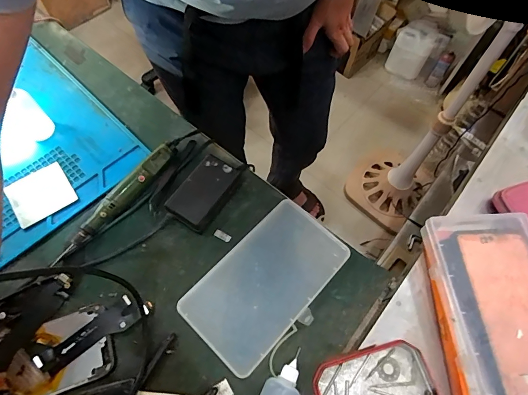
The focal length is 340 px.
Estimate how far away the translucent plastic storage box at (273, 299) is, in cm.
36.1
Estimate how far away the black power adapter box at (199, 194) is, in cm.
40.2
